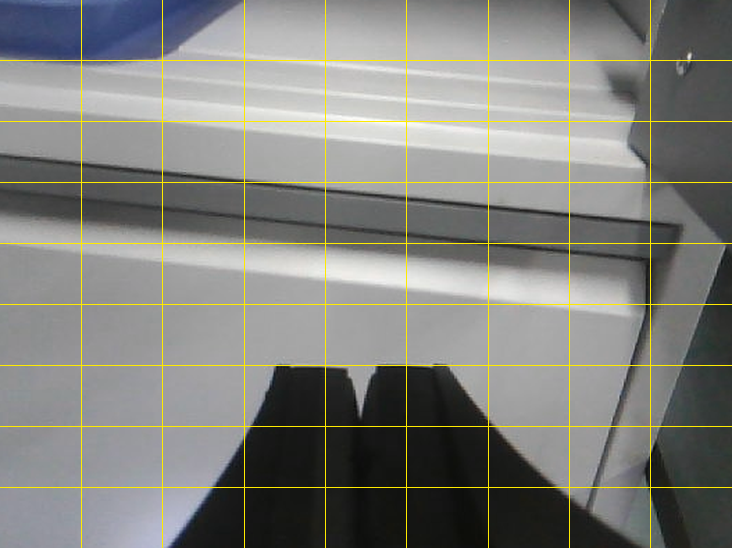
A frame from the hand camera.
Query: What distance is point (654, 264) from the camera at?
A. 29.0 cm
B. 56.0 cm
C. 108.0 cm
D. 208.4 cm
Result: A
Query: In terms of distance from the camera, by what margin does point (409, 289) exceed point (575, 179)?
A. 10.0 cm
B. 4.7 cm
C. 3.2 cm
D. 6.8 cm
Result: B
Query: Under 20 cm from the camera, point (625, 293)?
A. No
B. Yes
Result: A
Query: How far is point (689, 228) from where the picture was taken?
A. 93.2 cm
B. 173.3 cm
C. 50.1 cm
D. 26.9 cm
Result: D
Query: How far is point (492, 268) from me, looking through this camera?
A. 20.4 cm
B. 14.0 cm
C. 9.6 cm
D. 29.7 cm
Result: D
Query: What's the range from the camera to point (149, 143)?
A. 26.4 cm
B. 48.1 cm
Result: A
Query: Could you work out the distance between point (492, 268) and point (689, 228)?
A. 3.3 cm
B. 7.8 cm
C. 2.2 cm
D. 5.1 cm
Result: B
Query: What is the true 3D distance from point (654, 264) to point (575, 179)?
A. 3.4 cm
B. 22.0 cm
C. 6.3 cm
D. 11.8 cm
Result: C
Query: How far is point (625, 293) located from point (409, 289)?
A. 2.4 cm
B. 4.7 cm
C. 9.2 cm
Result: C
